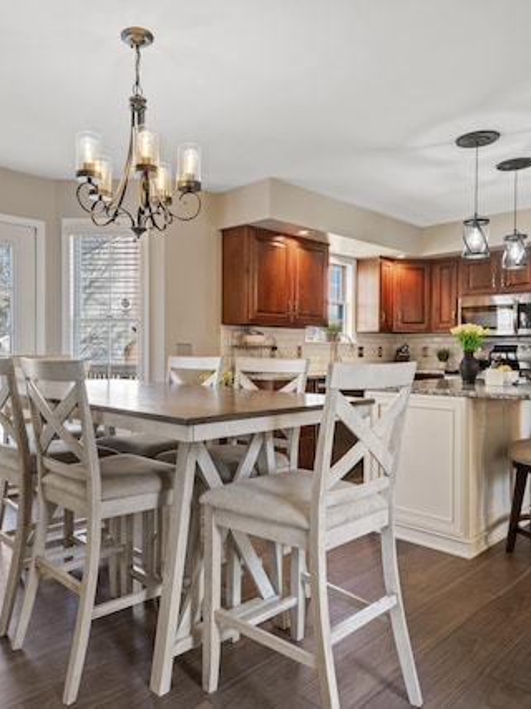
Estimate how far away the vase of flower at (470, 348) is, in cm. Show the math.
Edge pixels: (478, 324), (464, 385)
True size ~ 39.6 cm
Size in the image = sqrt((478 - 464)**2 + (385 - 324)**2) = 63 px
Focal length ~ 550 px
Depth = focal length * true size / size in the image = 550 * 39.6 / 63 = 345.7 cm
